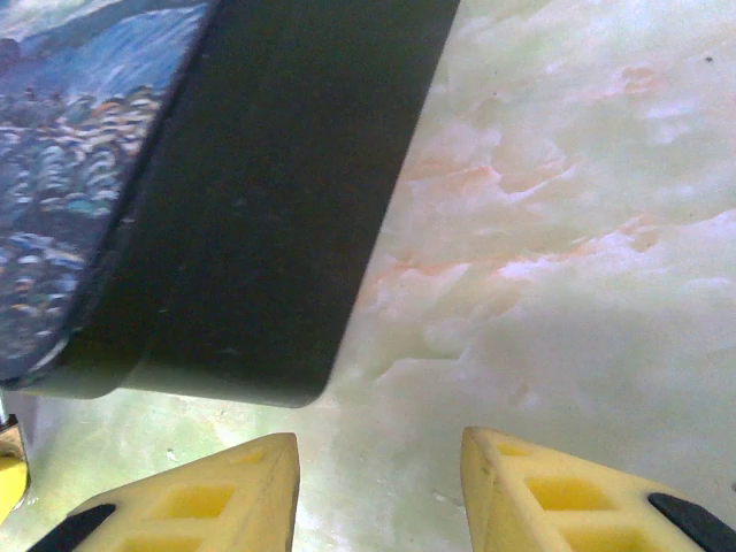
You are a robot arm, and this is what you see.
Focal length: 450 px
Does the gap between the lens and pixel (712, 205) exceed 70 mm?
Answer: yep
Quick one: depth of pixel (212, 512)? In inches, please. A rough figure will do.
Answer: roughly 3 in
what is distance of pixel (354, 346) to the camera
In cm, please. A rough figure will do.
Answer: roughly 14 cm
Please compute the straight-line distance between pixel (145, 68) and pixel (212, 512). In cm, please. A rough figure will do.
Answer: roughly 8 cm
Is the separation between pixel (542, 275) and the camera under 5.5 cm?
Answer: nope
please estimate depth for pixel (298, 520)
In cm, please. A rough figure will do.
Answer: roughly 13 cm
